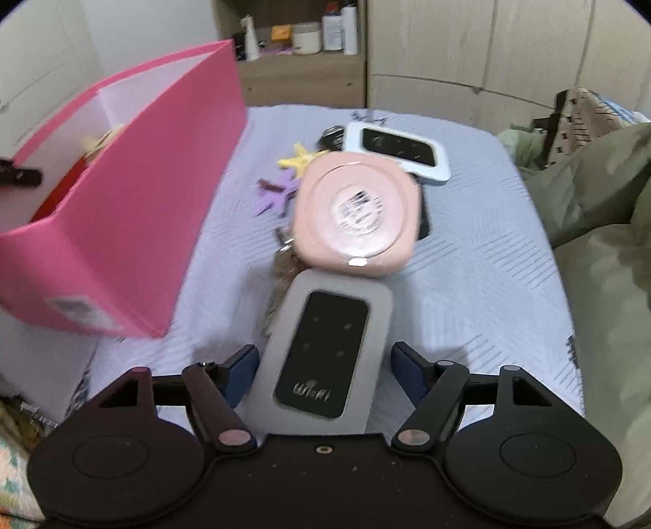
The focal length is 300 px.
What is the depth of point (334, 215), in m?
0.161
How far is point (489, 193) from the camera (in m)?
0.236
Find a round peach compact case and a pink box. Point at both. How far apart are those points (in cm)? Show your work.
Round peach compact case: pixel (358, 204), depth ≈ 16.1 cm
Pink box: pixel (102, 265), depth ≈ 11.5 cm
Gap across the image ≈ 12.8 cm
Depth gap = 16.1 − 11.5 = 4.6 cm
Distance = √(gap across the image² + depth gap²) = √(12.8² + 4.6²) = 13.6 cm
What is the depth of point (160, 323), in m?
0.168
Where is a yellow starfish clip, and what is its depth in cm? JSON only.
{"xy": [295, 162], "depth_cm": 24.9}
